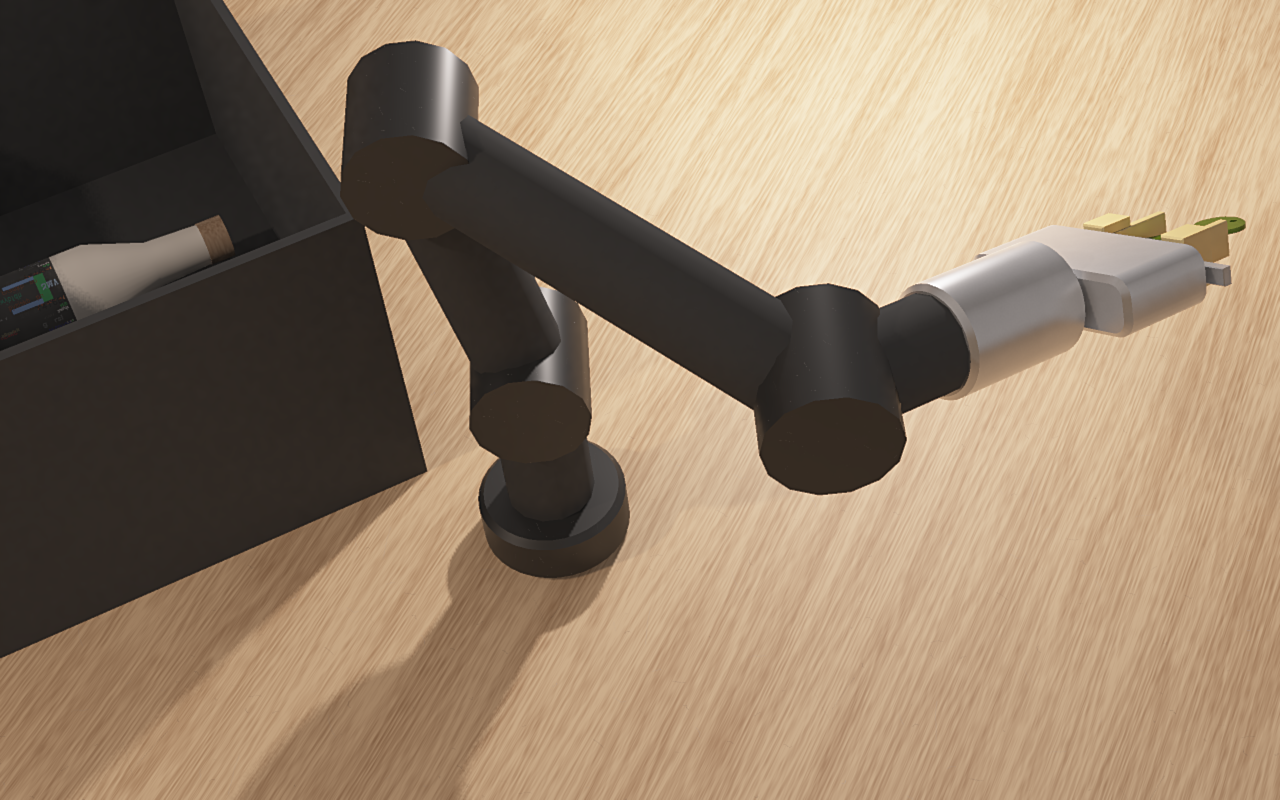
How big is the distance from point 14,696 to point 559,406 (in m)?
0.377

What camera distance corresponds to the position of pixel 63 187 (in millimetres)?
1512

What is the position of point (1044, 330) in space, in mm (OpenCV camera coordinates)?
(200, -34, 1011)

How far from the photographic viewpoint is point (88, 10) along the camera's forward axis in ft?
4.685

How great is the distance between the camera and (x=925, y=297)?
99.6 centimetres

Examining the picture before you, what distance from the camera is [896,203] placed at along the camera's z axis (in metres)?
1.429

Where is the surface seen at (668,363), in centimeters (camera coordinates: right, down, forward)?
(1.9, -2.4, 134.5)

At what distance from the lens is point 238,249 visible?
1.455 metres

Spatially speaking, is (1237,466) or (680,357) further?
(1237,466)

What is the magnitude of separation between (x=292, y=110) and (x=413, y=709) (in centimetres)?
35.8

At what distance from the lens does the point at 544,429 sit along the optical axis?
1.143m

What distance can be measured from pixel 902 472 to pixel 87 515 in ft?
1.606

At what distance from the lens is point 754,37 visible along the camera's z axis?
1.569m

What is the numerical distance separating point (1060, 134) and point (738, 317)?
0.582 metres

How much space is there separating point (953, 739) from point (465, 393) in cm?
40.5

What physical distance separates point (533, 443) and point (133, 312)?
9.05 inches

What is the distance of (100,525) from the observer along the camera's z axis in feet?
3.932

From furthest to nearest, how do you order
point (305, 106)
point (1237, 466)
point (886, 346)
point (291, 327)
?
1. point (305, 106)
2. point (1237, 466)
3. point (291, 327)
4. point (886, 346)

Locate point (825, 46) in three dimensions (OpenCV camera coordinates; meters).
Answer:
(0.141, -0.268, 1.554)

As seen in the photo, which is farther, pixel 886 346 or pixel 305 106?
pixel 305 106

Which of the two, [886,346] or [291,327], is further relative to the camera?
[291,327]

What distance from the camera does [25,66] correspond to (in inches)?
56.42

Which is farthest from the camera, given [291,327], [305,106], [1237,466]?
[305,106]
